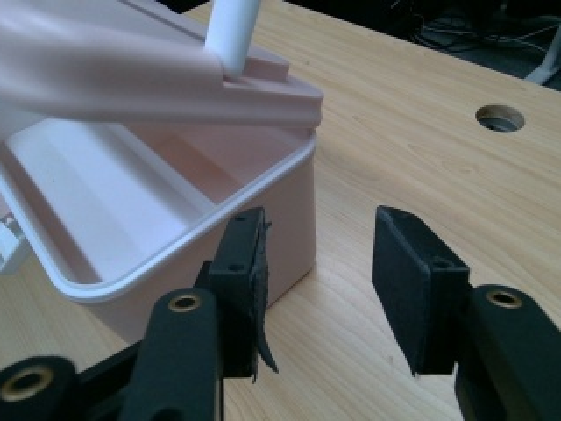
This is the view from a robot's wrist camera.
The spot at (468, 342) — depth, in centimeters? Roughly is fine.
7cm.
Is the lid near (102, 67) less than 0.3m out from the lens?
Yes.
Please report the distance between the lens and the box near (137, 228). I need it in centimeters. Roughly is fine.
22cm.
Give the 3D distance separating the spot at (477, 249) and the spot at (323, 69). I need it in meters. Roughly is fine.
0.32m.
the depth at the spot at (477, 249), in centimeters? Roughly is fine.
31cm.
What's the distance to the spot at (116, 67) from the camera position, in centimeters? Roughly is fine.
13cm.
